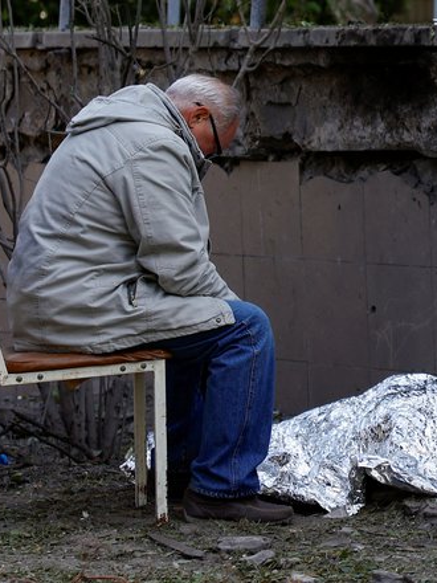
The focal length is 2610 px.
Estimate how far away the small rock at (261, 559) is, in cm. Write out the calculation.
Endpoints: (246, 564), (275, 552)
Actual size: about 9.3 cm
Apparent size = sqrt((275 - 246)^2 + (564 - 552)^2) = 31 px
Depth = focal length * actual size / apparent size = 2610 * 9.3 / 31 = 783.0 cm
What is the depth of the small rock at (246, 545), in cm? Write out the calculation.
Endpoints: (216, 544), (270, 544)
Actual size: about 16.7 cm
Apparent size = 270 - 216 = 54 px
Depth = focal length * actual size / apparent size = 2610 * 16.7 / 54 = 807.2 cm
